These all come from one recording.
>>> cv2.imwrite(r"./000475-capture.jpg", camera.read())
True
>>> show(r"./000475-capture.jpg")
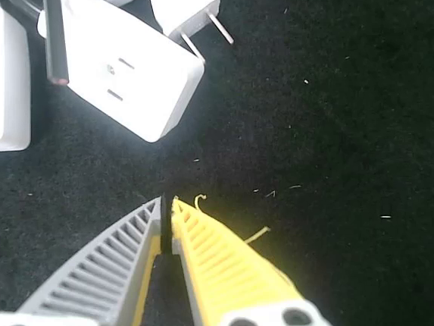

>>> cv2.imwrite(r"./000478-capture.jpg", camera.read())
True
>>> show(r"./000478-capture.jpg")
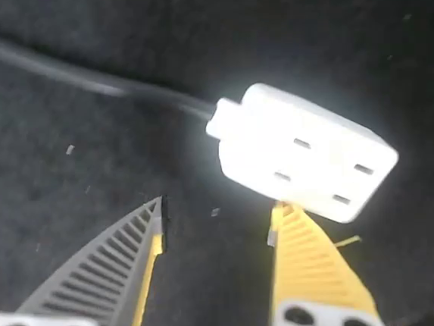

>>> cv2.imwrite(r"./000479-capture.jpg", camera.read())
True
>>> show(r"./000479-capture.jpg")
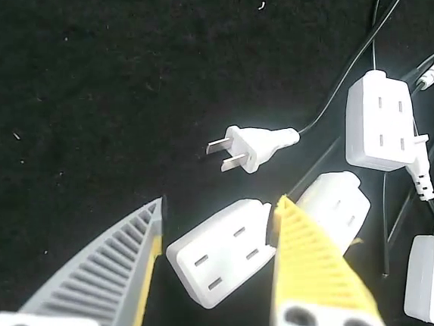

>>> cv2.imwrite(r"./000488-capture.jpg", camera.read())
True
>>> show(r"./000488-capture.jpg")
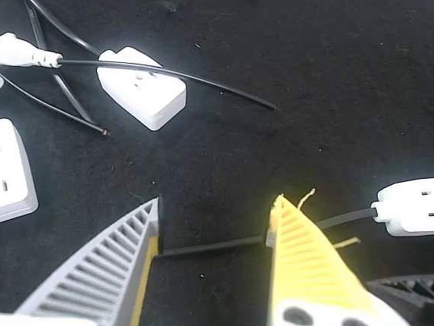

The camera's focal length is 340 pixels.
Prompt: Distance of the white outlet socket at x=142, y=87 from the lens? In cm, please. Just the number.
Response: 19.0

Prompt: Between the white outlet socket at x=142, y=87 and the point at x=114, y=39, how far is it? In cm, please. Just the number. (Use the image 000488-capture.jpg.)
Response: 6.1

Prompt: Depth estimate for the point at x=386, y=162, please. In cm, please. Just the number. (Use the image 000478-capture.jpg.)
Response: 11.3

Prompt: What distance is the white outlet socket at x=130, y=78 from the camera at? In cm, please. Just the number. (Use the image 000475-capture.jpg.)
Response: 11.2

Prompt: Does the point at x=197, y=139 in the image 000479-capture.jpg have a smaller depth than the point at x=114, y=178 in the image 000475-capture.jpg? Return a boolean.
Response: False

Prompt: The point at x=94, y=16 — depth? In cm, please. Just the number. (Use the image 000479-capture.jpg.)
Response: 14.9

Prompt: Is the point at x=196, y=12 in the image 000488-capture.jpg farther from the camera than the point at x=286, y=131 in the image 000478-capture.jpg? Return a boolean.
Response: True

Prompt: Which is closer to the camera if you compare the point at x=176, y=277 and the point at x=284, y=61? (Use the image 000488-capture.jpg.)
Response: point at x=176, y=277

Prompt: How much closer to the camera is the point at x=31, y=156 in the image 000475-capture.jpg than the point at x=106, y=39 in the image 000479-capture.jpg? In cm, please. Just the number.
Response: 2.3

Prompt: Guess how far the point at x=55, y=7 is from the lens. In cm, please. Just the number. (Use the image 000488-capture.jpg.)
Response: 23.1

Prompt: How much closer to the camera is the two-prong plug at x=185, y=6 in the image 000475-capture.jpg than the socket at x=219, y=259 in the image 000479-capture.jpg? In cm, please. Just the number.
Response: 2.4

